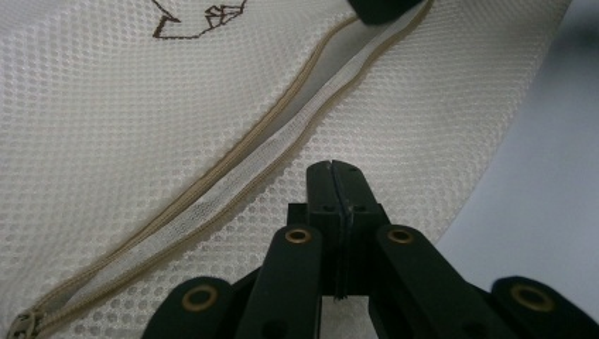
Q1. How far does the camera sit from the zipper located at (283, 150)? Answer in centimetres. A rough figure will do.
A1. about 12cm

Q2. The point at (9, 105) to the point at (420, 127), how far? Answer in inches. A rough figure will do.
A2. about 7in

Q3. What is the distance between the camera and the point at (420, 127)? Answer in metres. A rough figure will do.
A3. about 0.13m

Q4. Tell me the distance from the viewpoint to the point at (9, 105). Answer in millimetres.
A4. about 131mm

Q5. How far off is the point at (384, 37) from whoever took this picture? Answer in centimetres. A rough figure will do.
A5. about 15cm

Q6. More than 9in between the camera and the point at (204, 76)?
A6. no

